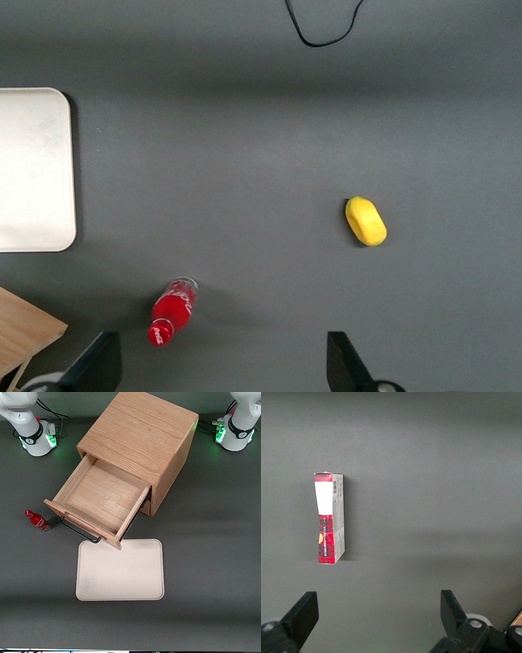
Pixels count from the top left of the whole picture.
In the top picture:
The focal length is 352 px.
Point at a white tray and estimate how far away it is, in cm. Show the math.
Pixel: (1, 167)
Edges: (9, 89), (11, 252)
Apparent size = √((11 − 9)² + (252 − 89)²) = 163 px
True size ≈ 27.2 cm
Depth = focal length × true size / apparent size = 352 × 27.2 / 163 = 58.7 cm
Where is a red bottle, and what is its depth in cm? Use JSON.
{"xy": [172, 312], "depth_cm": 46.5}
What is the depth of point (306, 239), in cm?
60.4
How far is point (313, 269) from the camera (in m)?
0.609
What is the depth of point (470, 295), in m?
0.619
